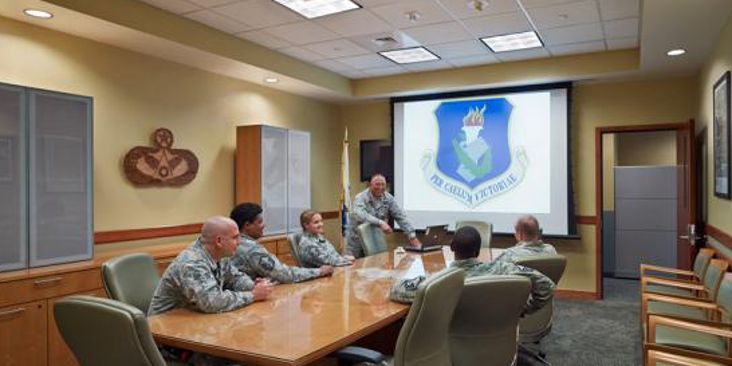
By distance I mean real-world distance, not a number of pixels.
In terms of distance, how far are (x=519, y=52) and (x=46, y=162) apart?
187 inches

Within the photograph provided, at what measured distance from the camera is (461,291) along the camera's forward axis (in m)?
2.35

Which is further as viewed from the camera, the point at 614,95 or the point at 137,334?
the point at 614,95

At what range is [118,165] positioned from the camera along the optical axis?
4655 mm

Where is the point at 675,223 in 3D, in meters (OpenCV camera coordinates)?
(4.39, 0.57, 7.24)

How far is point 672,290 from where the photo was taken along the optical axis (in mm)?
4295

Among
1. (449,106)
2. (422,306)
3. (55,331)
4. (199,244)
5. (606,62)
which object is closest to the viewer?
(422,306)

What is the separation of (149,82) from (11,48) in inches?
48.0

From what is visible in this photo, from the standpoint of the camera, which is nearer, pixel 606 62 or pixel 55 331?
pixel 55 331

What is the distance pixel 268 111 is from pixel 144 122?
1.86 m

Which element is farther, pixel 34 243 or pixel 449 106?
pixel 449 106

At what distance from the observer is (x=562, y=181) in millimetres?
6374

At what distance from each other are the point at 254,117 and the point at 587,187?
4220 millimetres

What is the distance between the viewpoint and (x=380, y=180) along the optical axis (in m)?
5.43

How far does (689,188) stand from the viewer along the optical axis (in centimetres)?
509

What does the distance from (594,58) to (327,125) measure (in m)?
3.74

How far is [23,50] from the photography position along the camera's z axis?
395cm

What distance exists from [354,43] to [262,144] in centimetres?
149

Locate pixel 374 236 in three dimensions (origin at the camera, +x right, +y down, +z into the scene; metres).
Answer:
(0.09, 0.53, 5.09)

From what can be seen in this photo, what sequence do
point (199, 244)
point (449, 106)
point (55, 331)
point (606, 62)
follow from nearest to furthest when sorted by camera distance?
point (199, 244)
point (55, 331)
point (606, 62)
point (449, 106)

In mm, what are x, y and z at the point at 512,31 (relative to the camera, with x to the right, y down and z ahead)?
(1440, -1485, 5042)

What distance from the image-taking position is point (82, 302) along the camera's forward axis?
1.77m

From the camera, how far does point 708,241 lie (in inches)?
188
